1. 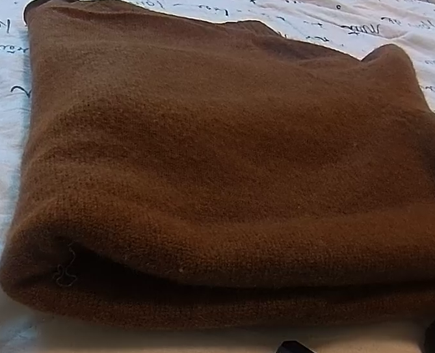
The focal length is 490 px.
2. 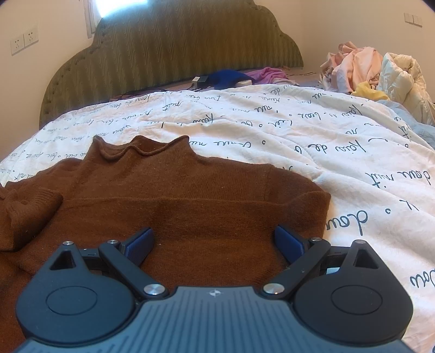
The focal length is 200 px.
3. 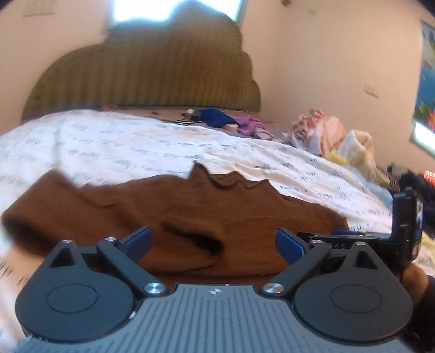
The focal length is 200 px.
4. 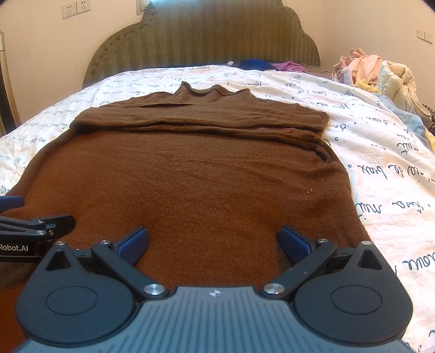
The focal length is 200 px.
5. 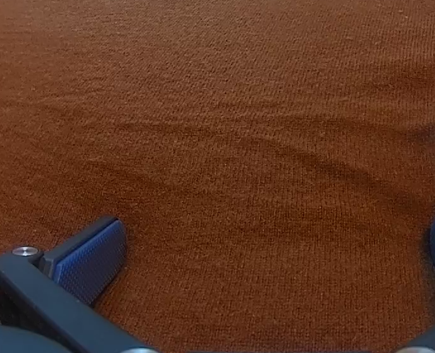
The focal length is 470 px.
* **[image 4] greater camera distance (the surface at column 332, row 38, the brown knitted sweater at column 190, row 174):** surface at column 332, row 38
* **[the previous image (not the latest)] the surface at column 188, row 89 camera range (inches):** 16.4
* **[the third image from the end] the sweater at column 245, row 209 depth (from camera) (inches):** 12.0
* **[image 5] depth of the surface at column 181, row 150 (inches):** 6.7
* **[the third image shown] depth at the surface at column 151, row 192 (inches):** 10.7
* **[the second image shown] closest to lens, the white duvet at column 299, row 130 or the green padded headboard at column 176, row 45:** white duvet
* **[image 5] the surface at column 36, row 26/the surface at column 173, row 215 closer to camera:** surface at column 173, row 215
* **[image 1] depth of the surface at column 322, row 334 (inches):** 6.2
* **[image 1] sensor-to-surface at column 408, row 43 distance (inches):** 18.5
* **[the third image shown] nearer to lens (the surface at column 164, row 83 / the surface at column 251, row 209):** surface at column 251, row 209
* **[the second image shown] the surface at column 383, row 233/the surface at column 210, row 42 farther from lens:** surface at column 210, row 42
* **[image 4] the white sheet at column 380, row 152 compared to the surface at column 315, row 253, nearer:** surface at column 315, row 253
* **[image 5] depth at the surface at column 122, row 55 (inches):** 8.8
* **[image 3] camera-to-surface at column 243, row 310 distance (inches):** 2.0
